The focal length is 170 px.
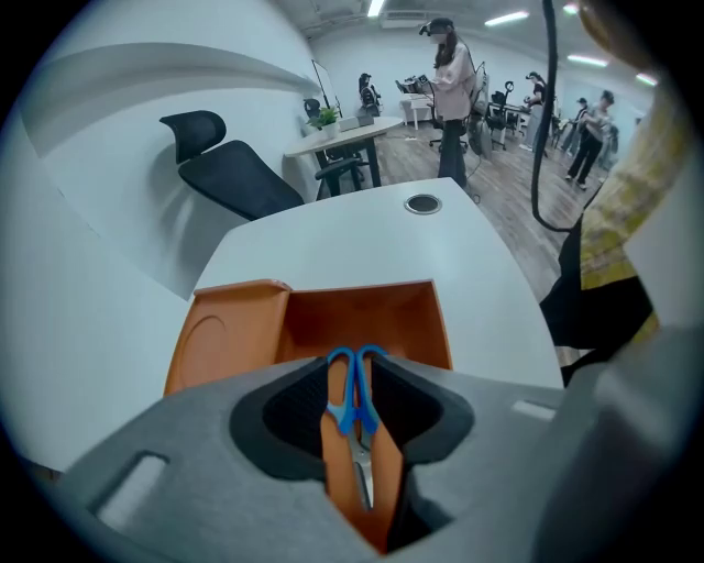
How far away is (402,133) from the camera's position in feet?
8.840

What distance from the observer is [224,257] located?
34.5 centimetres

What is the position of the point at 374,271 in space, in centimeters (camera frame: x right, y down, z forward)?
(2.9, -0.9, 21.3)

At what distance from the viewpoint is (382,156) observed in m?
2.129

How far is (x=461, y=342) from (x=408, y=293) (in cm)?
7.8

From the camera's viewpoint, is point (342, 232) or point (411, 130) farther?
point (411, 130)

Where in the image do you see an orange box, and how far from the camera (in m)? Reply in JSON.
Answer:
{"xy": [374, 318], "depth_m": 0.170}

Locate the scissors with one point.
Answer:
(354, 423)

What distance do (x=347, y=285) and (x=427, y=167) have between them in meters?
2.210

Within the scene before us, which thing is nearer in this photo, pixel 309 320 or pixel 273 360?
pixel 273 360

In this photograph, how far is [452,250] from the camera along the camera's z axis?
19.8 cm

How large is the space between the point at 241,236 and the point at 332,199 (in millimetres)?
253

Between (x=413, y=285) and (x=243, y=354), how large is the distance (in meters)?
0.152

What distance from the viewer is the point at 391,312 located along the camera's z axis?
0.163 metres

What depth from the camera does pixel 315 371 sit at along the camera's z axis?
0.292ft

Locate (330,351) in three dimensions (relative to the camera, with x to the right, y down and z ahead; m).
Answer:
(-0.023, 0.078, 0.167)

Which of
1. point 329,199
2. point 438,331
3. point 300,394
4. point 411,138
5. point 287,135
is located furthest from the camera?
point 411,138

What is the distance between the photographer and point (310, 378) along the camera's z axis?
0.276 feet

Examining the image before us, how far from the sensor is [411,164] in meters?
1.806

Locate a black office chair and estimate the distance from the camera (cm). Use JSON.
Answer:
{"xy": [226, 164], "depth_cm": 45.0}
